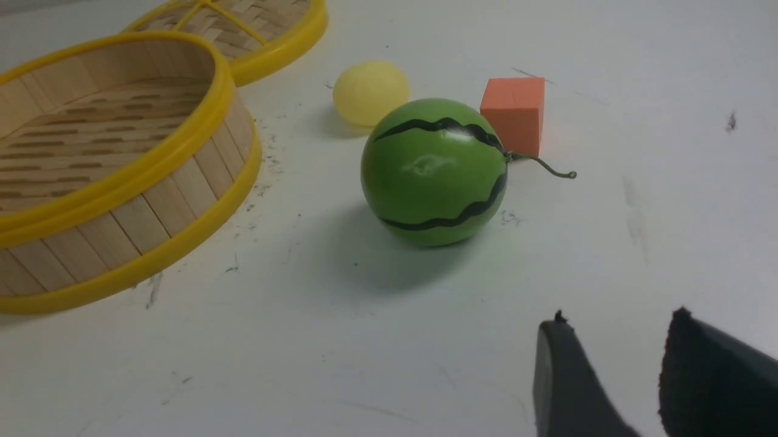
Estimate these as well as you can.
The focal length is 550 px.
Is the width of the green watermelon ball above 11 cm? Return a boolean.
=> false
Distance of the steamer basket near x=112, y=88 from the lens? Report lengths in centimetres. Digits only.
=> 44.6
